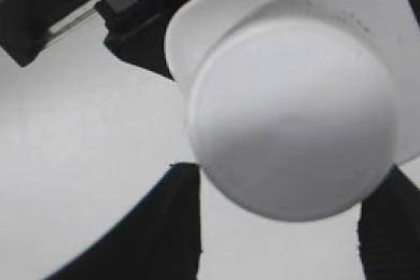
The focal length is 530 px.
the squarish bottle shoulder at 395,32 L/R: right
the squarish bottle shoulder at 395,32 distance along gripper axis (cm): 1.0
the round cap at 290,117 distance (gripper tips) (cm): 3.2
